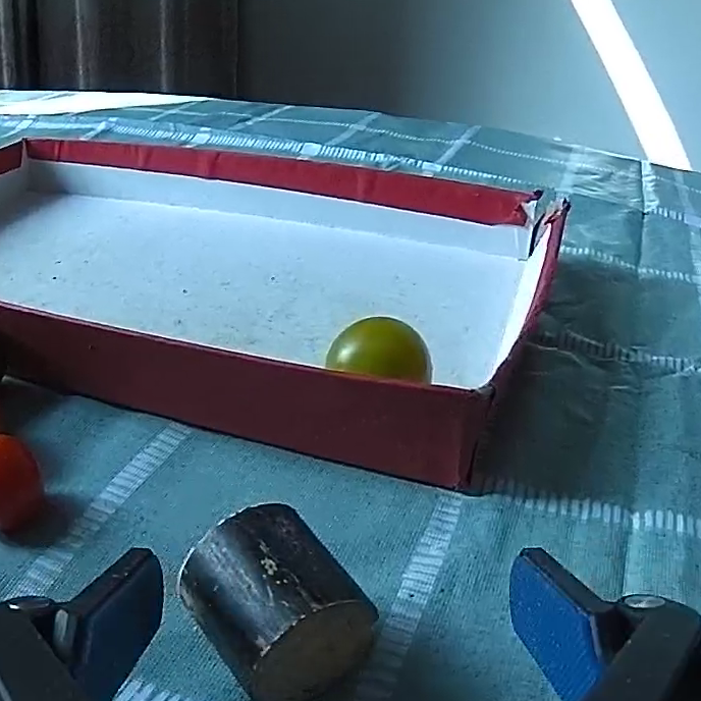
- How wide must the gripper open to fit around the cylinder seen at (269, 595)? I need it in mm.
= 32
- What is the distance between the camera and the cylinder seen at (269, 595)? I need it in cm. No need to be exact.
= 15
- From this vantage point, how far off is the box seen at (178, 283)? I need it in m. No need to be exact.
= 0.34
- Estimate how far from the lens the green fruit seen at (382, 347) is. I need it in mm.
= 241
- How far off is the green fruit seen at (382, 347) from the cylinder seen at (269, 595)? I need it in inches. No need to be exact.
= 4
